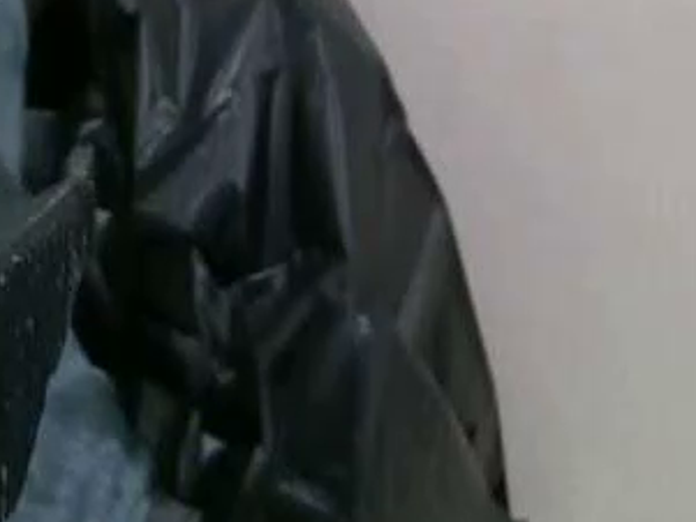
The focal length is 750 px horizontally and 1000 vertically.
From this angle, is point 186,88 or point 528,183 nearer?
point 186,88

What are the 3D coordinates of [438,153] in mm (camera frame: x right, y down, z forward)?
(42, -38, 353)

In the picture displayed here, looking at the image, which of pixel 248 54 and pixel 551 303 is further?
pixel 551 303

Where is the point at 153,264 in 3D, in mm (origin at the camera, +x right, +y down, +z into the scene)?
(-57, 0, 221)

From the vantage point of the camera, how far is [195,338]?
0.217 metres

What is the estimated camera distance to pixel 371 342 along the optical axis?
0.223 metres

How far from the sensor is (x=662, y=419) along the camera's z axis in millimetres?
342

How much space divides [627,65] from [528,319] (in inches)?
3.78

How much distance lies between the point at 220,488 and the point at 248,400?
19 mm

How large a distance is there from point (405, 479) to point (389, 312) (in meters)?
0.037

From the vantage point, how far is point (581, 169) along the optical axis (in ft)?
1.118

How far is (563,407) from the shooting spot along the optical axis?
0.350 meters

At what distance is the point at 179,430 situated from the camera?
21.6cm

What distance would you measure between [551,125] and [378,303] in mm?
150

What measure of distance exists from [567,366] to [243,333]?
0.609 feet

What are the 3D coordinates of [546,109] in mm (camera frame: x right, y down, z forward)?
(90, -52, 342)

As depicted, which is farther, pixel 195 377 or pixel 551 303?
pixel 551 303

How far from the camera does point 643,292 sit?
339mm

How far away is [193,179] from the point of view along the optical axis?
22.4 centimetres

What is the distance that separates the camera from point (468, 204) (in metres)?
0.352
